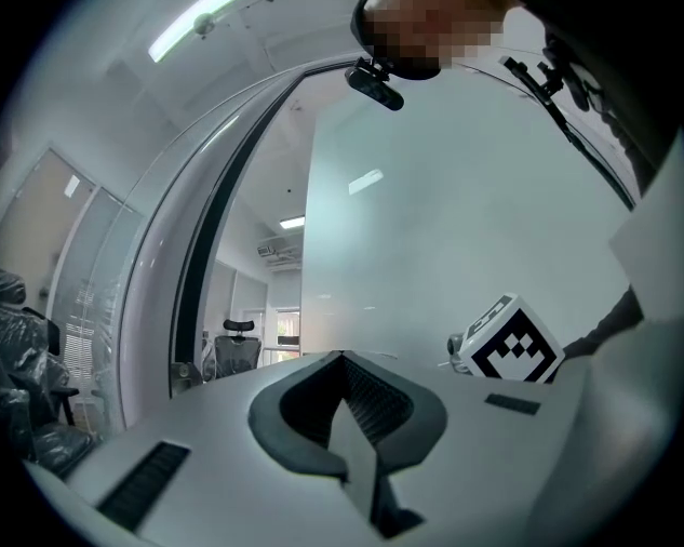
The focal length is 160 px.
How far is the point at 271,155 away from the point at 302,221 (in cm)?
130.2

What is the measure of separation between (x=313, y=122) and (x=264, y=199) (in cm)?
203.2

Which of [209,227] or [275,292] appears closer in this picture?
[209,227]

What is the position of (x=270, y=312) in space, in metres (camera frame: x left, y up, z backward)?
(2.034, -1.130, -4.378)

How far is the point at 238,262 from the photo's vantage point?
3420 mm

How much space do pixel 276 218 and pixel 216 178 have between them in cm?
427.7

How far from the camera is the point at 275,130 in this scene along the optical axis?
1.92 m

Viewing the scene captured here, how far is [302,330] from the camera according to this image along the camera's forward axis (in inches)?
12.85

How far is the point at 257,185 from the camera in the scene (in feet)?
9.50

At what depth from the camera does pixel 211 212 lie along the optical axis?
0.15 m

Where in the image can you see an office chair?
(237, 337)

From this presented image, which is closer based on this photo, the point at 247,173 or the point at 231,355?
the point at 231,355

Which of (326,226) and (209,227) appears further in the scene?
(326,226)

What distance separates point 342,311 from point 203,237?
0.25 meters

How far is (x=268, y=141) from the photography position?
6.818 ft

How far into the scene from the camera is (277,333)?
4438 mm

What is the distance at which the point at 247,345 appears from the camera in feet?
5.32

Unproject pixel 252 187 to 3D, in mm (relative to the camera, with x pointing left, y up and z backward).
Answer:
(1867, 1798, -2926)
